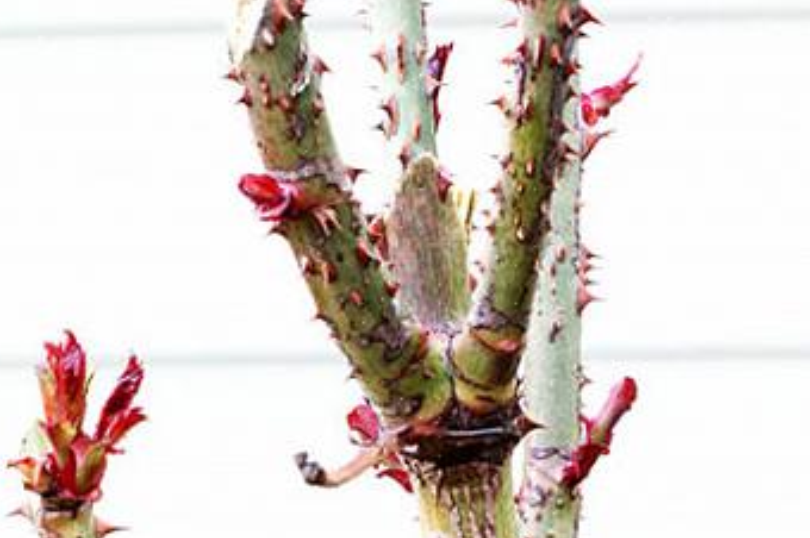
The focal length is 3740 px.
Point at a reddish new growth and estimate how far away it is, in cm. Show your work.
Location: (72, 432)
Edges: (55, 508), (77, 339)
Size in pixels = √((77 - 55)² + (508 - 339)²) = 170 px
Real size ≈ 2.7 cm
Depth = focal length · real size / size in pixels = 3740 · 2.7 / 170 = 59.4 cm
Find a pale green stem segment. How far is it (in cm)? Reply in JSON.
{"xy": [539, 55], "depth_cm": 55.9}
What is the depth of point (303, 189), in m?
0.548
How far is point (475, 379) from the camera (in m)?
0.583
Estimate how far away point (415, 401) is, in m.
0.582
